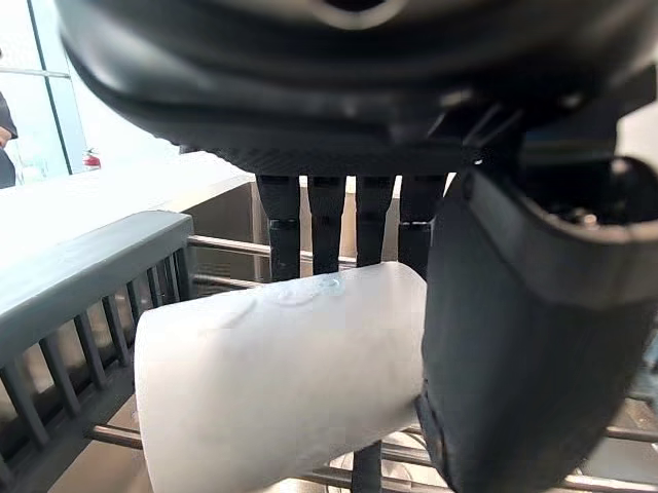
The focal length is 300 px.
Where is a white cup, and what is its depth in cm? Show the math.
Pixel: (270, 380)
Edge pixels: (269, 284), (303, 471)
Size in pixels = √((303 - 269)² + (471 - 284)²) = 190 px
True size ≈ 5.6 cm
Distance = focal length × true size / size in pixels = 300 × 5.6 / 190 = 8.8 cm
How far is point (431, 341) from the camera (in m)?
0.07
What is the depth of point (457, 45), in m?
0.04
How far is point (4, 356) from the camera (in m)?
0.11
